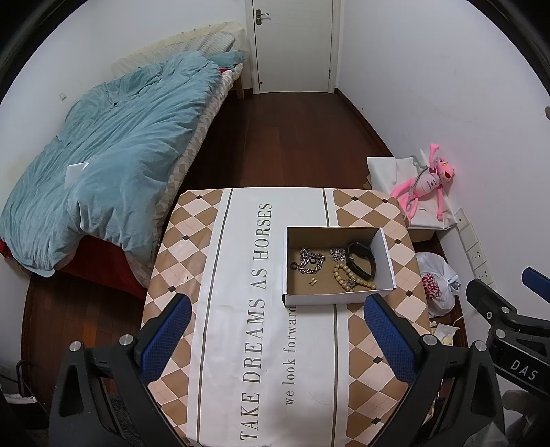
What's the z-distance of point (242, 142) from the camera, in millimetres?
1425 millimetres
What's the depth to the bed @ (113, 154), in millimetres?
389 millimetres
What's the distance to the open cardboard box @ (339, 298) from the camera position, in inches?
12.5 inches
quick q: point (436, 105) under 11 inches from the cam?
No
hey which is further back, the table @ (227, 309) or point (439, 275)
Point (439, 275)
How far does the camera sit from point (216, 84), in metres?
0.949 metres
